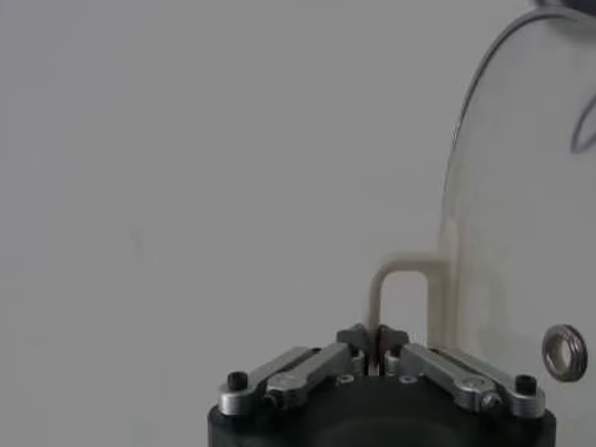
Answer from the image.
Q1. How far apart, point to point, are point [61, 415] and point [373, 200]?
A) 250 mm B) 497 mm
A1. B) 497 mm

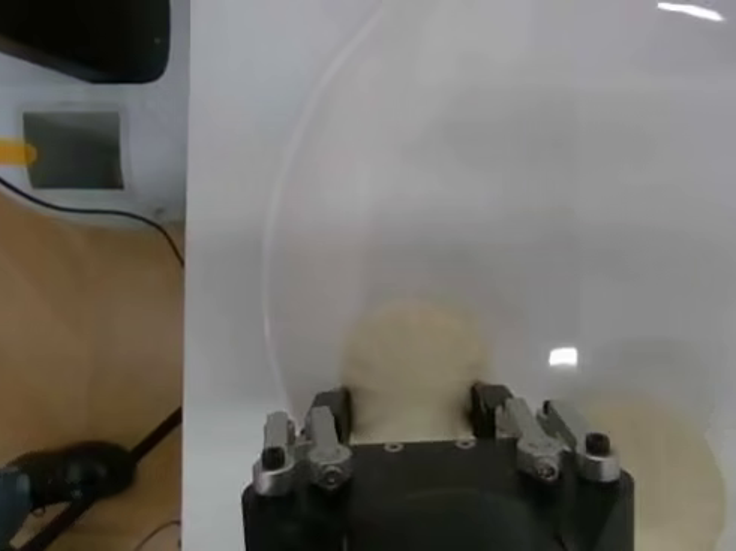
Q2. How far apart, point to point, are point [74, 478] and point [514, 366]?
A) 1042 mm B) 1696 mm
A2. A) 1042 mm

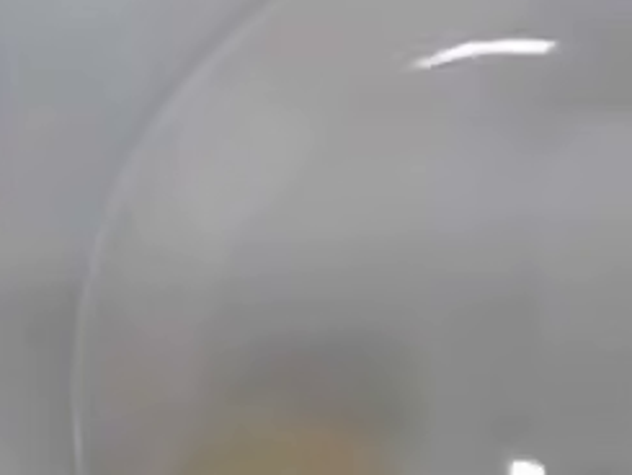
Q3. How far apart, point to point, are point [372, 422] and the pale baozi at [279, 458]?
A) 51 mm B) 25 mm C) 36 mm D) 18 mm
A3. C) 36 mm

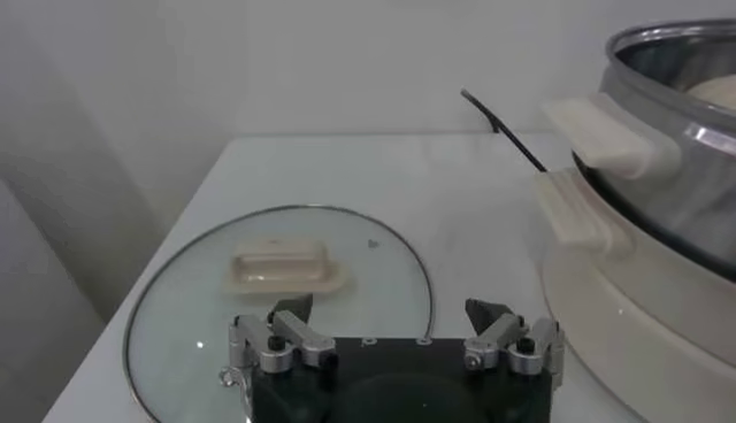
Q4. How far apart, point to point, are point [27, 148] and point [355, 206]?
A) 1483 mm B) 936 mm C) 591 mm D) 2350 mm
A4. C) 591 mm

